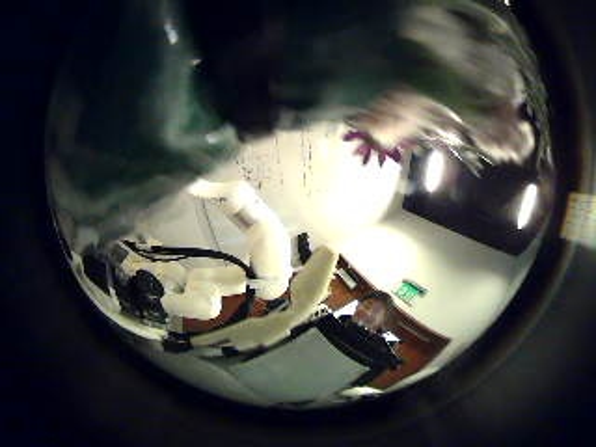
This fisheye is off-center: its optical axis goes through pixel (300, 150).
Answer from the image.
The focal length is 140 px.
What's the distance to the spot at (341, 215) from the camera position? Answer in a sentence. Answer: The z-distance from the camera to the spot at (341, 215) is 1.35 m.
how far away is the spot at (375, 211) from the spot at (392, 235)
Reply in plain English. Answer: Straight-line distance, the spot at (392, 235) to the spot at (375, 211): 0.42 m.
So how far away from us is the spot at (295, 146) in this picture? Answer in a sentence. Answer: The camera sees the spot at (295, 146) at a depth of 1.09 m.
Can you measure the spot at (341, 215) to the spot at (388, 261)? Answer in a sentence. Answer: The real-world distance between the spot at (341, 215) and the spot at (388, 261) is approximately 0.79 m.
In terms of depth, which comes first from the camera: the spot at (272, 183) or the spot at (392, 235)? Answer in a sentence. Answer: For the spot at (272, 183) versus the spot at (392, 235), closer to the camera is the spot at (272, 183).
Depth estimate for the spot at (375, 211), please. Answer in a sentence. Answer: The estimated depth of the spot at (375, 211) from the camera is 1.55 m.
